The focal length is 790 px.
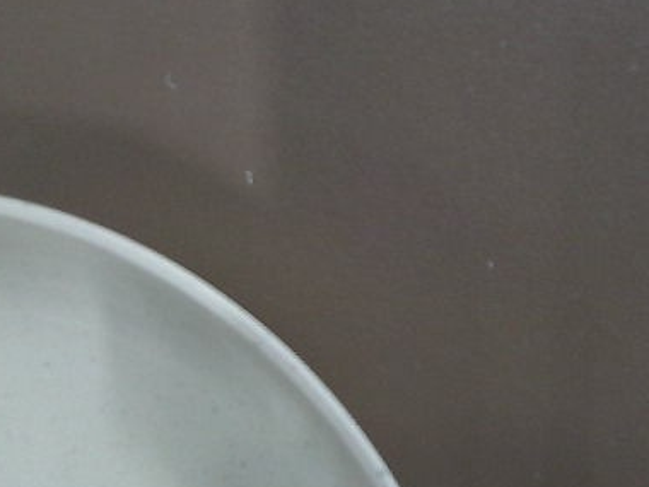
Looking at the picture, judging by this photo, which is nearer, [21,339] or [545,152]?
[545,152]

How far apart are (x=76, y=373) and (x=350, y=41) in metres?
0.086

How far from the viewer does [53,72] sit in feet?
0.537

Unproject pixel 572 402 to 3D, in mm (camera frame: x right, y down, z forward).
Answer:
(48, 31, 150)

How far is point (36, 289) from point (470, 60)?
0.095 meters

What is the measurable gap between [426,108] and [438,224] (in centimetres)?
2.2

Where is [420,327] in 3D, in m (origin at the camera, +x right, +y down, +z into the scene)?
(0.019, 0.016, 0.154)

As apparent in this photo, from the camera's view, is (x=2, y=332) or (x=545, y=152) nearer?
(x=545, y=152)

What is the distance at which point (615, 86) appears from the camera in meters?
0.141

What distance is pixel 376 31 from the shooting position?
14.9 centimetres

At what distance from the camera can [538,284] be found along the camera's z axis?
0.487 ft

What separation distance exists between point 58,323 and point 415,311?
0.233 feet

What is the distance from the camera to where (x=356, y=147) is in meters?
0.153

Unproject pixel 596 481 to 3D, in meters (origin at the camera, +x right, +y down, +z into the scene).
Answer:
(0.053, 0.046, 0.151)

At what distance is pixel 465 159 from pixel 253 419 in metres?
0.065

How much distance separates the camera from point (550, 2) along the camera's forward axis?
141 millimetres

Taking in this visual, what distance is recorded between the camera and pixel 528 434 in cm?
15.3

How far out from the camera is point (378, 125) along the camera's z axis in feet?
0.495

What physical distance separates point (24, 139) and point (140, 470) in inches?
2.82

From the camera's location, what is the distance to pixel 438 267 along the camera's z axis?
0.499ft
